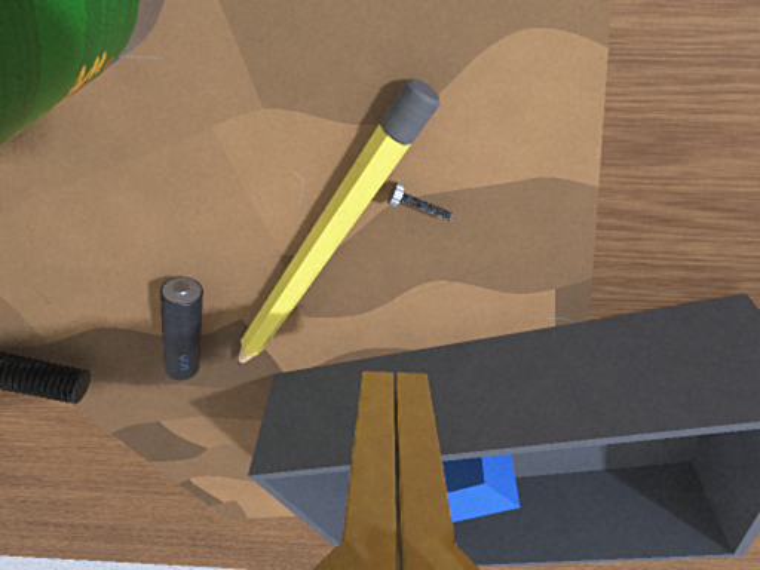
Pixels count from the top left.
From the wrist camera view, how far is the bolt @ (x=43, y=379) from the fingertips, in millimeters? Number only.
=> 163
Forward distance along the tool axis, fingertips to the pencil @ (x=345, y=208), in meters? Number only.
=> 0.032
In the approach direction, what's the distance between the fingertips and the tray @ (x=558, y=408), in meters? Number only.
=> 0.016
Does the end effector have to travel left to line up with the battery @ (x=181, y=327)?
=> Yes.
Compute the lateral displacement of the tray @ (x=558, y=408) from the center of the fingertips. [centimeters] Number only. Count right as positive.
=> 5.7
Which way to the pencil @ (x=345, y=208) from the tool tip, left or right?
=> left
